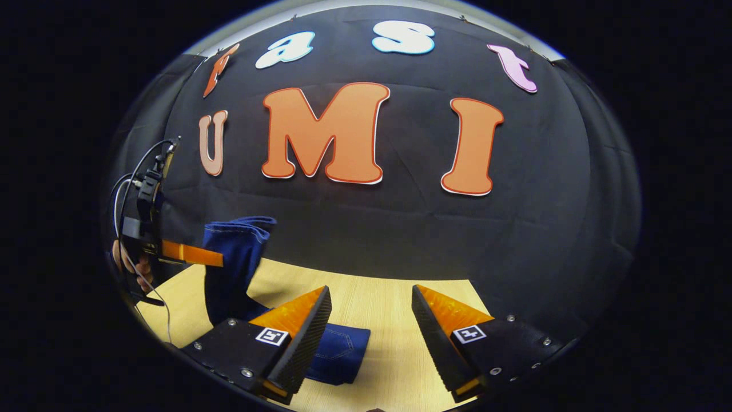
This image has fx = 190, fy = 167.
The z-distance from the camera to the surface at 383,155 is 45.4 cm.
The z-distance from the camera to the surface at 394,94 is 37.3 cm.
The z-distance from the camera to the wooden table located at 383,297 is 55.7 cm.
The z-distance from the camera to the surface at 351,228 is 57.0 cm.
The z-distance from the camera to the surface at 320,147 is 45.5 cm.
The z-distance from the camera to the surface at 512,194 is 45.1 cm.
